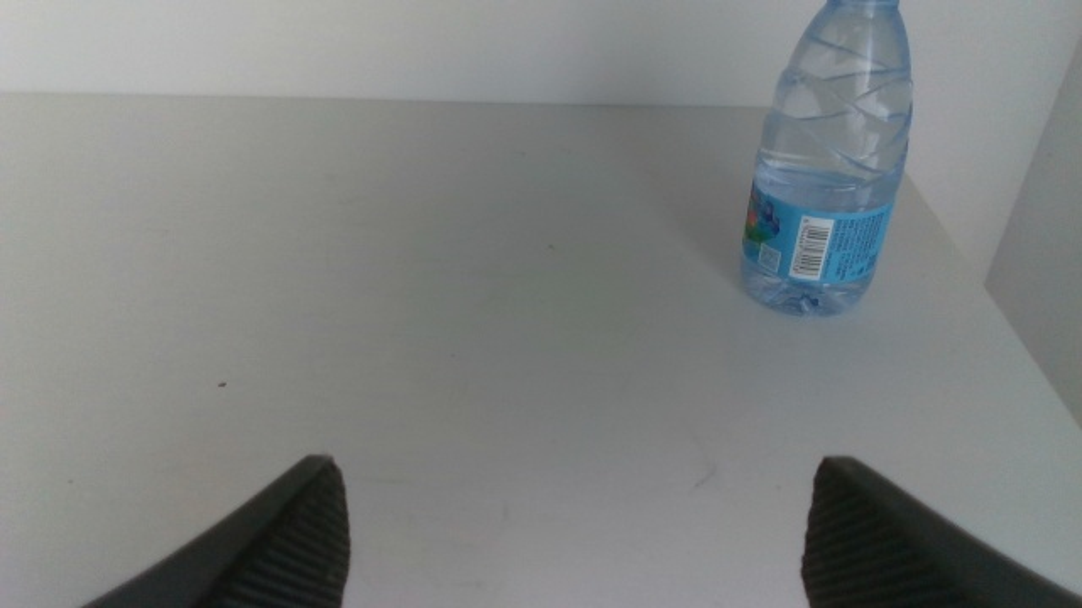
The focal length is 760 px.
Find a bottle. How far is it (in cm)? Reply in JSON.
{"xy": [836, 127], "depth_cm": 32.7}
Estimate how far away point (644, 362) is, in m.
0.372
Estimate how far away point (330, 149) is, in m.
0.559
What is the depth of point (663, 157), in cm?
55.6
